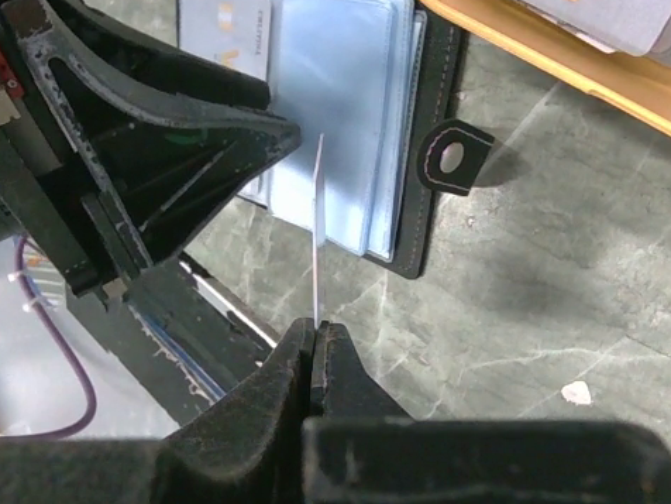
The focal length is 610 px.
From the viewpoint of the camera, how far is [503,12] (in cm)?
16.6

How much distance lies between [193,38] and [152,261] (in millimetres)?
119

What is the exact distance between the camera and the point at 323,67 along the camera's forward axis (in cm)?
23.4

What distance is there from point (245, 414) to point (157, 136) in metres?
0.134

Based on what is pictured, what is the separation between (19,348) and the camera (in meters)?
0.606

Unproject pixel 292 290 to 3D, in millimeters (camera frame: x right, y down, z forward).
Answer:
(-21, 19, 297)

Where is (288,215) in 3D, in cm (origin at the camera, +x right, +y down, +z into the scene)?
(-2.1, -1.6, 26.9)

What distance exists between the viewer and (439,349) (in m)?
0.243

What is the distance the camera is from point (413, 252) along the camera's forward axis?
236 mm

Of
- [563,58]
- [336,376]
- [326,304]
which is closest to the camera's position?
[336,376]

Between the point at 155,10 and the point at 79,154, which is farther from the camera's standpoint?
the point at 155,10

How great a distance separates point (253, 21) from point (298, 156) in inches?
2.36

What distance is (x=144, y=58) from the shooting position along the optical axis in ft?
0.699

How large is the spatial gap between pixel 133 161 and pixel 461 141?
104mm

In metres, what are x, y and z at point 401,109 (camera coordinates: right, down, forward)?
(0.023, -0.050, 0.216)

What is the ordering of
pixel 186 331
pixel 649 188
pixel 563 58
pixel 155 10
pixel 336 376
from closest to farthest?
pixel 336 376 < pixel 563 58 < pixel 649 188 < pixel 155 10 < pixel 186 331

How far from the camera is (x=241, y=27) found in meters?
0.263

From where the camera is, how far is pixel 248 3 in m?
0.257

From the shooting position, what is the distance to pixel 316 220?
24.7 cm

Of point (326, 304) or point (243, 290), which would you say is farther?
point (243, 290)

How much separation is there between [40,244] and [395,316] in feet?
0.451

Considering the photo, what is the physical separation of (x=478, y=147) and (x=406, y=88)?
0.039 meters
